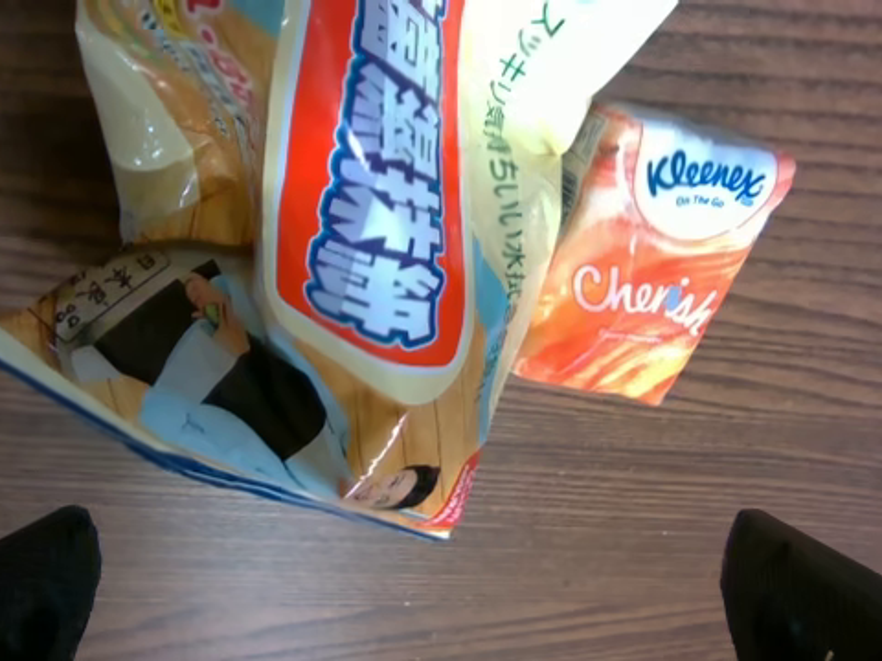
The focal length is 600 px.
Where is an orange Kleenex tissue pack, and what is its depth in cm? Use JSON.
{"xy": [675, 186], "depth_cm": 14.0}
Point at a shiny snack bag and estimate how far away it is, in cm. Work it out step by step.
Position in the image: (285, 342)
Edge pixels: (101, 114), (541, 281)
Size in the image = sqrt((541 - 101)^2 + (281 - 114)^2) = 471 px
True size: about 10.3 cm
Distance from the camera = focal length * true size / size in the image = 600 * 10.3 / 471 = 13.1 cm
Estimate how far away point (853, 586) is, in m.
0.07
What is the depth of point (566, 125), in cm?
14.1
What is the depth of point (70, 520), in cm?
8.3
